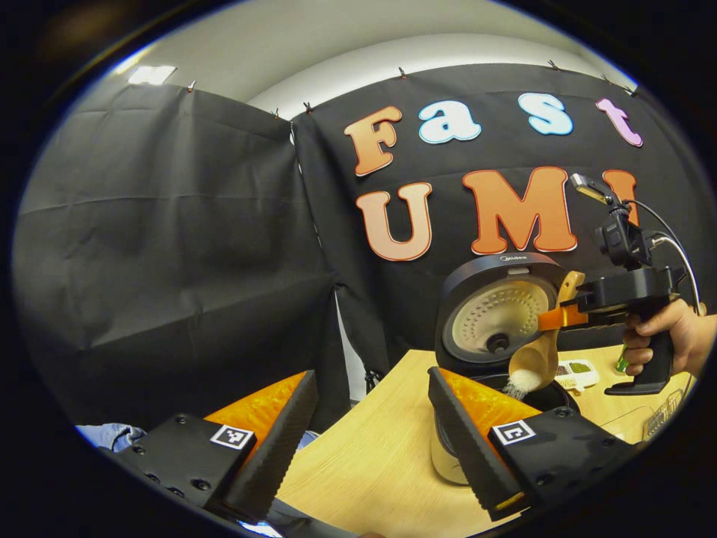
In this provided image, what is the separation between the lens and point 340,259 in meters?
1.107

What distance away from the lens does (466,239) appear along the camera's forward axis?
743mm

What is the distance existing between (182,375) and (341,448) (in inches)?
18.26

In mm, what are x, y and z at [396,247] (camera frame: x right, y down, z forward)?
(146, -94, 913)

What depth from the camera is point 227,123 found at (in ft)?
2.246

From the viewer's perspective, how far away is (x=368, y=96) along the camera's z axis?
0.843 meters

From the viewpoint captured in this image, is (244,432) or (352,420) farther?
(352,420)

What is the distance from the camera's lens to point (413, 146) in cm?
79.0

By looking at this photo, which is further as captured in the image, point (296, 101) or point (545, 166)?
point (296, 101)

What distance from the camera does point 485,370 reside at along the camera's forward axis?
0.364 metres

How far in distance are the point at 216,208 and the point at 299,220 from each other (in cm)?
42.4

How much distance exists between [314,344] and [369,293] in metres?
0.376

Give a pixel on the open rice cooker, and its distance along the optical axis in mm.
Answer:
[496, 314], 321 mm

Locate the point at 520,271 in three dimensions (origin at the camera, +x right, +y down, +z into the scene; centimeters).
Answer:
(21.1, 0.3, 26.0)

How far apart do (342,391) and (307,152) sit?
4.839ft

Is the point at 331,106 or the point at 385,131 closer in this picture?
the point at 385,131

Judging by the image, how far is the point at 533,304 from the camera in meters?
0.293

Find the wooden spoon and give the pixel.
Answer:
(535, 363)

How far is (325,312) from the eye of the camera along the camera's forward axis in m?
1.098
